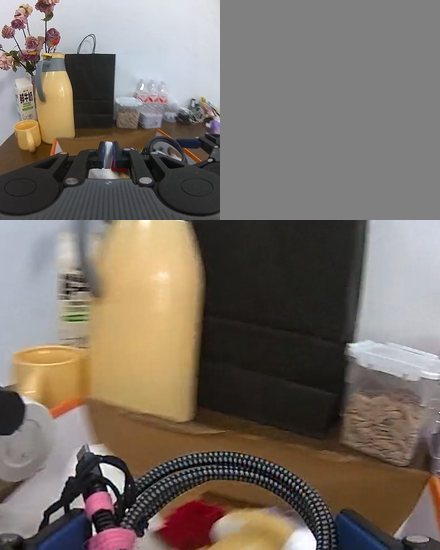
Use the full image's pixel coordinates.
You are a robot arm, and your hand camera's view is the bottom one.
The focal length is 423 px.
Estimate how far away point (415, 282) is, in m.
0.521
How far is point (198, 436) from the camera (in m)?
0.363
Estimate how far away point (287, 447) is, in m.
0.339
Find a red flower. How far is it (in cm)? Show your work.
Position in the image: (193, 516)
Edges: (173, 549), (211, 502)
Size in the image = √((211 - 173)² + (549 - 502)²) = 60 px
Physical size ≈ 4.1 cm
Depth = focal length · physical size / size in the image = 423 · 4.1 / 60 = 28.9 cm
